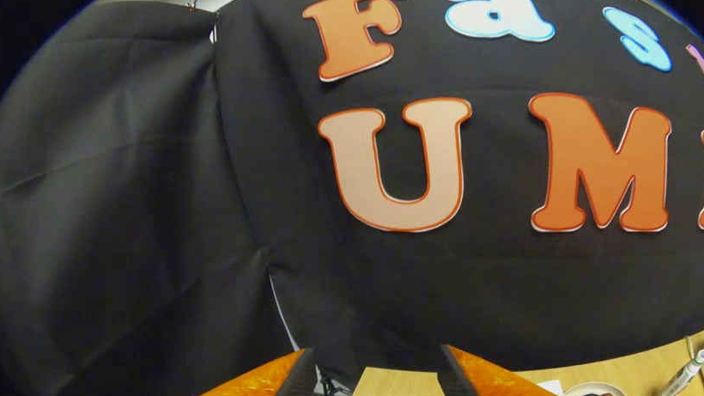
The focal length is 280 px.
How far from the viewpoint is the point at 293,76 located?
0.645 m

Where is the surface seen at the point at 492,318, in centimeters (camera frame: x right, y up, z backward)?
(31.0, -29.2, -49.1)

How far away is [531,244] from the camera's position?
435mm

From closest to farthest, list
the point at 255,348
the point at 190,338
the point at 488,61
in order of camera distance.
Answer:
the point at 488,61 → the point at 190,338 → the point at 255,348

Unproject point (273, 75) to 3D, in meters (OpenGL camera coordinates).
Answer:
(-0.225, 0.404, -0.692)

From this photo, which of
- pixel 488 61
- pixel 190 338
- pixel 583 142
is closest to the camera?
pixel 583 142

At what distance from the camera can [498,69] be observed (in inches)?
16.10

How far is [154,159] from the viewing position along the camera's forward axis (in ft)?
1.740

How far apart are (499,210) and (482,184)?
0.065 metres

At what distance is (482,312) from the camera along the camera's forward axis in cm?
50.2

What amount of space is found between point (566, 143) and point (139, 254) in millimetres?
878

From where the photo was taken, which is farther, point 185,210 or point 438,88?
point 185,210

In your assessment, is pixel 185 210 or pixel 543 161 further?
pixel 185 210

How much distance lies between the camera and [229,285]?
69.3 cm

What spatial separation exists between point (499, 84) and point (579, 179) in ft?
0.803

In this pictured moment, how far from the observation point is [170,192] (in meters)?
0.569

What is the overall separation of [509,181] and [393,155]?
23.6 centimetres

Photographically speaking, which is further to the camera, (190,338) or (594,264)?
(190,338)

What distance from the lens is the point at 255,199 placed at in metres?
0.805

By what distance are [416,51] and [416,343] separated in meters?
0.793

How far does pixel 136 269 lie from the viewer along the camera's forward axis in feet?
1.425

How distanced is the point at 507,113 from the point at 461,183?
17.8 cm

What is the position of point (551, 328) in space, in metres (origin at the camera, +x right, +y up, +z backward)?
(0.440, -0.308, -0.418)
